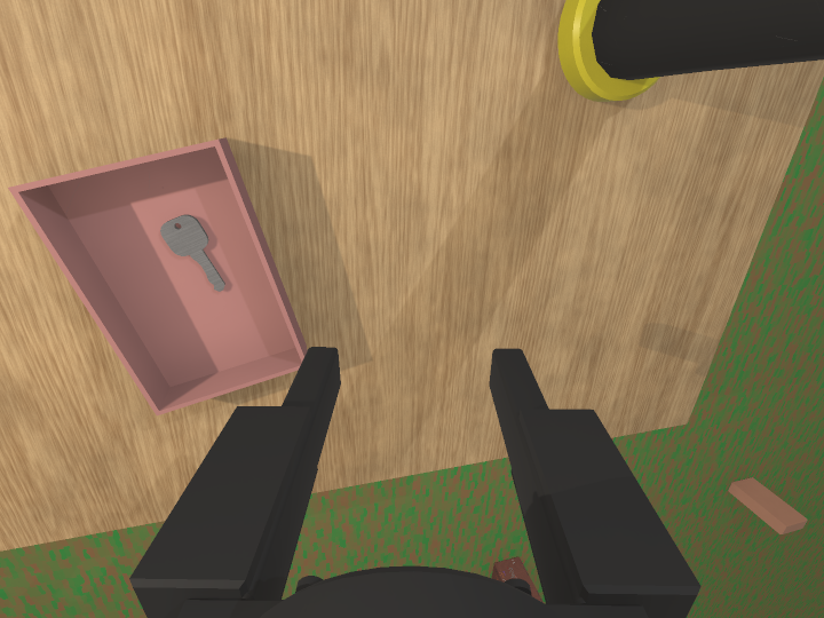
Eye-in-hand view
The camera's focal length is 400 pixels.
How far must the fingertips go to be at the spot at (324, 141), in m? 0.182 meters
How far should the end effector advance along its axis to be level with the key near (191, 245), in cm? 11.9 centimeters
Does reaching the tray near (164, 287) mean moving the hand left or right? left
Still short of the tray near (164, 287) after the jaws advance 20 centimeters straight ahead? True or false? false
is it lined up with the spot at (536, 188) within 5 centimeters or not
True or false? false
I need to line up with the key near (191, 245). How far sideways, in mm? left: 149 millimeters
